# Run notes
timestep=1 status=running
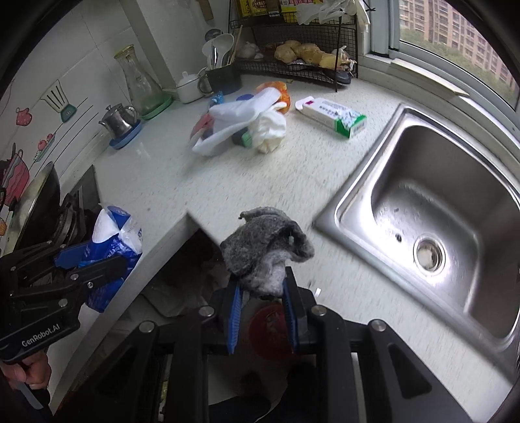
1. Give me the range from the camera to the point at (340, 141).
294mm
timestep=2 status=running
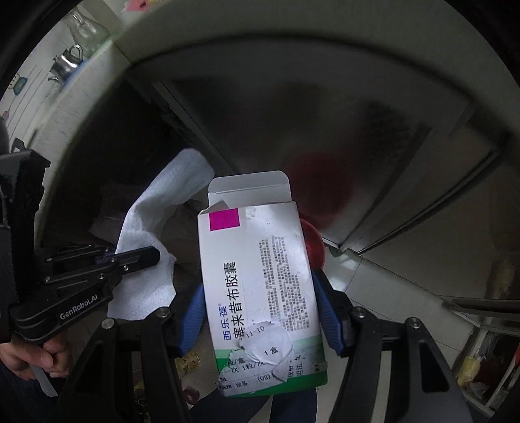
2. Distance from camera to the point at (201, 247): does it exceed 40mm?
Yes
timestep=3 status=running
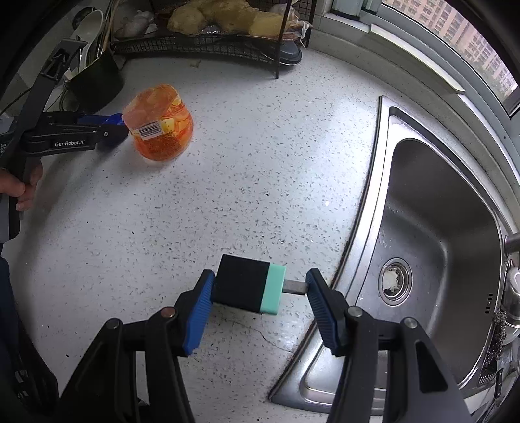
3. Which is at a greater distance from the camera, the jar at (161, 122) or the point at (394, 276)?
The point at (394, 276)
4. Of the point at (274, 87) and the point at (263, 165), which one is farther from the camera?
The point at (274, 87)
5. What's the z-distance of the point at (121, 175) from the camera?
175mm
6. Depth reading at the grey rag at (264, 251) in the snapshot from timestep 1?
105mm
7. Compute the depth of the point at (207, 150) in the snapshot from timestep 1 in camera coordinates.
293mm
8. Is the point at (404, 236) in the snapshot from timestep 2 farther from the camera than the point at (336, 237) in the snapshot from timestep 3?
Yes
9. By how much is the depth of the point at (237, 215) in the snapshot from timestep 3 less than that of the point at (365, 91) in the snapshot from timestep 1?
195mm
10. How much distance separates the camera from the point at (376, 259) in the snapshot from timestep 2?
581mm
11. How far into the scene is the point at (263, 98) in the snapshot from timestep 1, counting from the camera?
270mm
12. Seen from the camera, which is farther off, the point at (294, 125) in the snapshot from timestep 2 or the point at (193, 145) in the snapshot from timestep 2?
The point at (193, 145) in the snapshot from timestep 2
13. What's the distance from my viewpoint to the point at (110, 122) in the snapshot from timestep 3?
155mm
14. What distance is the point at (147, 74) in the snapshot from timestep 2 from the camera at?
160mm
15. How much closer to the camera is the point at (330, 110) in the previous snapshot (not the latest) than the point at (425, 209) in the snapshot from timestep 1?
264mm
